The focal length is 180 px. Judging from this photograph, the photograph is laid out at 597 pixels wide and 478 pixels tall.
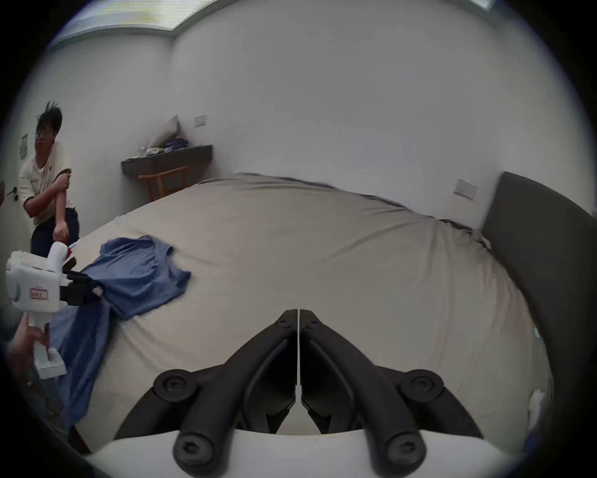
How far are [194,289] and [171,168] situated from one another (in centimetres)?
119.5

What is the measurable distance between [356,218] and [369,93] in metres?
0.80

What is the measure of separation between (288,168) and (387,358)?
48.22 inches

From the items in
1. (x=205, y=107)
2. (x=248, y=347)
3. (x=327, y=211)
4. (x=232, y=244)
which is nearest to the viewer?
(x=248, y=347)

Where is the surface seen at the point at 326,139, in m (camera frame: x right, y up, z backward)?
(0.177, 0.640, -1.012)

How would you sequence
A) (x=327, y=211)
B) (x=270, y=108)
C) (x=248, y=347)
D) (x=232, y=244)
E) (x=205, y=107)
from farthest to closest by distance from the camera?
(x=205, y=107) → (x=270, y=108) → (x=327, y=211) → (x=232, y=244) → (x=248, y=347)

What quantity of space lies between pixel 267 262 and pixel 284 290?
0.340 feet

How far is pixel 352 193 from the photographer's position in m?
1.10

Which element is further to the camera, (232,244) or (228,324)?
(232,244)

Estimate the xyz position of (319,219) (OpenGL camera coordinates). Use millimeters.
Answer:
(83, 81, -705)

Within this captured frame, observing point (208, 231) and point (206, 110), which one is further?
point (206, 110)

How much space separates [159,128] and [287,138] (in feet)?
4.68

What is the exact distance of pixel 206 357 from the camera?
0.739 ft

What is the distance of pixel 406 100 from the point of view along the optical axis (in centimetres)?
69.5

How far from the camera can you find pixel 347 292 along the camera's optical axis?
1.272ft

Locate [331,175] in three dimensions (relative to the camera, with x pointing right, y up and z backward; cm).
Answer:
(21.8, 42.8, -111.5)

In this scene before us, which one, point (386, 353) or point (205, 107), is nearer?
point (386, 353)

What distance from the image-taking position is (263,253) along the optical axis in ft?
1.59

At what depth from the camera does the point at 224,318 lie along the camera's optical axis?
299 mm

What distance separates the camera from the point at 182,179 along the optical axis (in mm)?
1281

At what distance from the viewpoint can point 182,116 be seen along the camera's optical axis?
1.29m

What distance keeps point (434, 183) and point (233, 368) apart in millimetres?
1261

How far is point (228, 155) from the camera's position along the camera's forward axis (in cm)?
133.1
